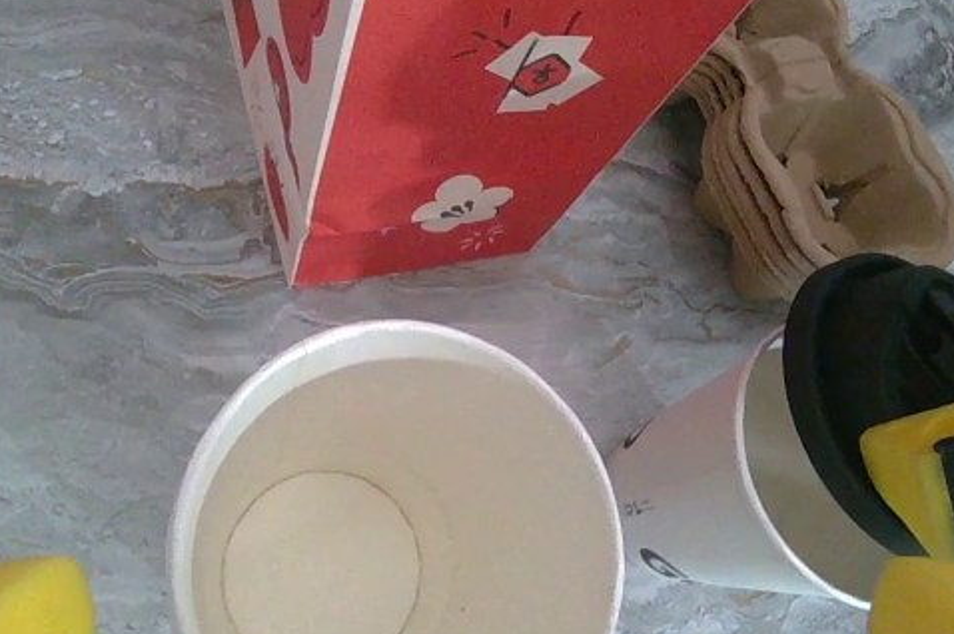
What forward distance along the gripper's pointing direction separates the fingertips from the lidless cup at (x=402, y=557)?
1) 121mm
2) 63mm
1
The lidless cup at (x=402, y=557), left or right of the fingertips, and how much?
1) 24mm to the right
2) 24mm to the left
2
With 70mm more along my pointing direction, would I still be short of the coffee at (x=739, y=475)?
1) Yes
2) No
1
